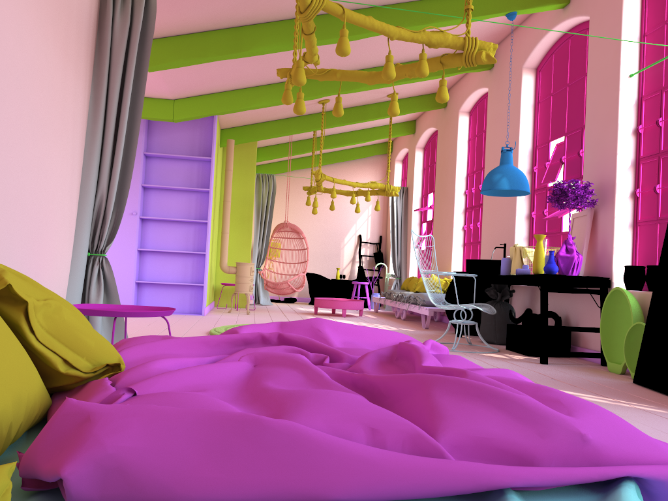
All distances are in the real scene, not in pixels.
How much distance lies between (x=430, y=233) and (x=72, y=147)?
28.8 ft

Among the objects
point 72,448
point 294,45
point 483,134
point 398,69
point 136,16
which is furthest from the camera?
point 483,134

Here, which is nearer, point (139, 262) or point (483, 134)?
point (139, 262)

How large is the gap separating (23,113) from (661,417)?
3.78m

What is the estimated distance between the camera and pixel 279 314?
9598 millimetres

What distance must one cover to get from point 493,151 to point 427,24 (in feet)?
8.62

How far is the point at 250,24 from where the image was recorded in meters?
5.89

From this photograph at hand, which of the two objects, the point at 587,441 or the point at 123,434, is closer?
the point at 123,434

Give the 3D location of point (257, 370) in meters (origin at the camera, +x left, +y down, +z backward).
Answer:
(0.24, 0.35, -1.80)

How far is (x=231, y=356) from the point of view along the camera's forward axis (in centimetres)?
199

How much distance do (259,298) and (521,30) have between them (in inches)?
276

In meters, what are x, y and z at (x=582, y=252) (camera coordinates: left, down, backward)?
(-2.43, -0.05, -5.66)

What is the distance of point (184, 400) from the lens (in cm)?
124

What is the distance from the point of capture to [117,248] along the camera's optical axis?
8.34m

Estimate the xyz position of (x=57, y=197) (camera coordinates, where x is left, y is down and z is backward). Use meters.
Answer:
(1.65, -0.35, -3.45)

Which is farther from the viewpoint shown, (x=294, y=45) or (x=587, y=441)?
(x=294, y=45)

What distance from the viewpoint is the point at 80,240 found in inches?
151

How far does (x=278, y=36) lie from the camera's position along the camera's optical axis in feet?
19.5

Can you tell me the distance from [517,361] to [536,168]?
121 inches

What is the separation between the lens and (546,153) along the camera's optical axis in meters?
7.16

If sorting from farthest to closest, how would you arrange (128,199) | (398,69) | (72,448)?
(128,199) > (398,69) > (72,448)

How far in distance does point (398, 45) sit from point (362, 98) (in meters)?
2.33

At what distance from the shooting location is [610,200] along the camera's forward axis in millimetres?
5474
